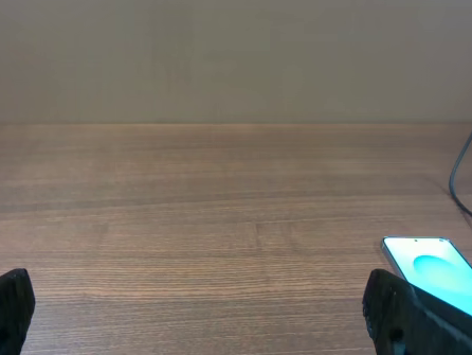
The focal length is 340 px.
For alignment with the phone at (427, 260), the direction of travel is right.
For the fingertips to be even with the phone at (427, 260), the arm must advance 18.6 centimeters.
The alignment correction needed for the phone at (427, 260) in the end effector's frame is 21.8 centimeters to the right and 15.6 centimeters down.
